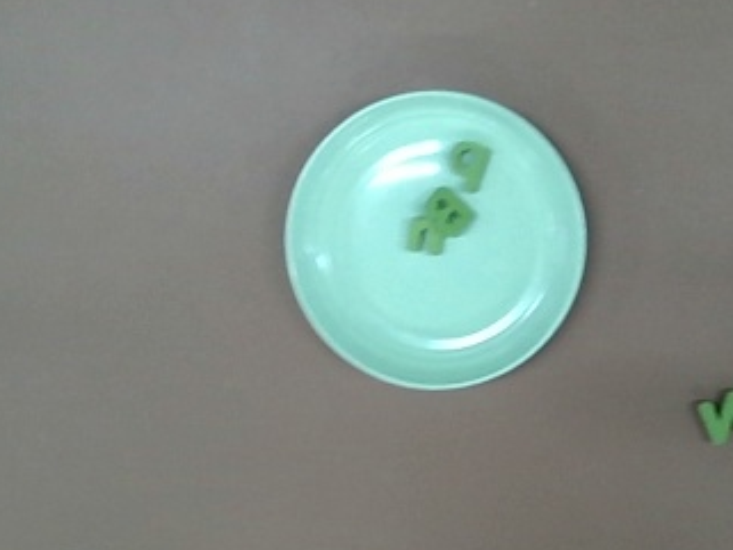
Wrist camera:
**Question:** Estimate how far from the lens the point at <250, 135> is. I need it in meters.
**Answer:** ~0.628 m

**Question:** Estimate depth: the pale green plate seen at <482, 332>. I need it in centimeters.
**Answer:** ~61.1 cm

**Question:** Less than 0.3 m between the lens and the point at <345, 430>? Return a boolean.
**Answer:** false

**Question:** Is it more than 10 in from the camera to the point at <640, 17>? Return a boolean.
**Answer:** true

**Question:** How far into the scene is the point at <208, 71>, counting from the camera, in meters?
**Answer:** ~0.627 m

